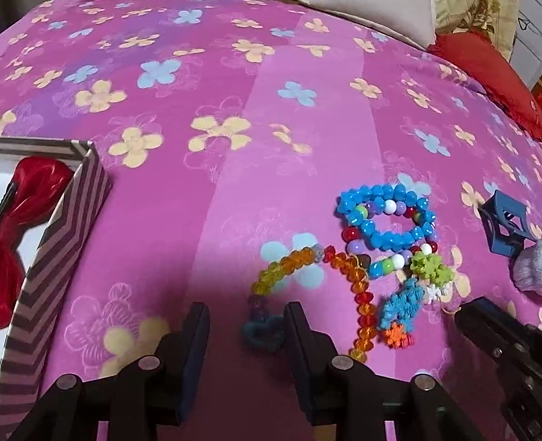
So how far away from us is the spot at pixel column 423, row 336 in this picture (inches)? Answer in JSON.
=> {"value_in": 5.4}
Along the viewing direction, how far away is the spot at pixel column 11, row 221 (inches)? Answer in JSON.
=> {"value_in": 4.2}
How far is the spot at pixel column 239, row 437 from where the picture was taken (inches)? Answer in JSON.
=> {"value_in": 3.8}
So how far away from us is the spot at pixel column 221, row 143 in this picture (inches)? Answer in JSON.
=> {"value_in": 7.2}
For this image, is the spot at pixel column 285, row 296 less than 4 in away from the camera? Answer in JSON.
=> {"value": false}
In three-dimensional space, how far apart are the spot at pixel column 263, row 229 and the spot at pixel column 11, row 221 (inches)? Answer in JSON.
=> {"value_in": 5.9}
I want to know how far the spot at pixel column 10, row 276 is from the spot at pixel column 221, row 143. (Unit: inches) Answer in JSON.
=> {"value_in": 6.2}
